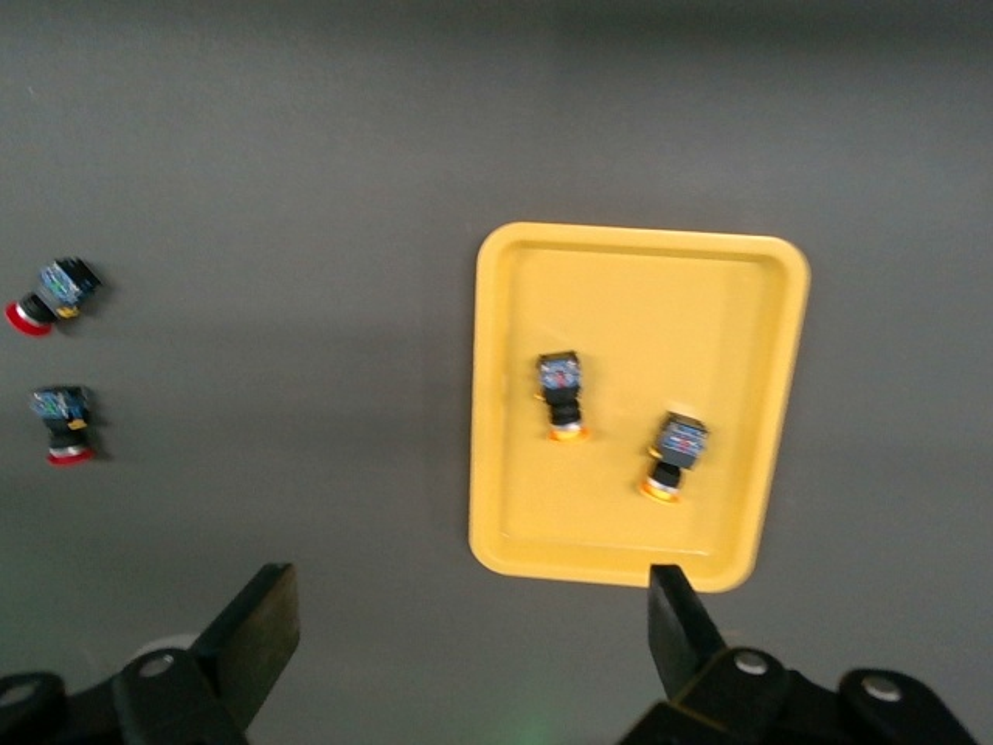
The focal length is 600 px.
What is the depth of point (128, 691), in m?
0.098
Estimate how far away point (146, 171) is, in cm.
53.1
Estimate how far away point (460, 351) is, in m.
0.553
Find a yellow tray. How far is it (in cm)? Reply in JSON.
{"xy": [680, 322], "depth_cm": 52.3}
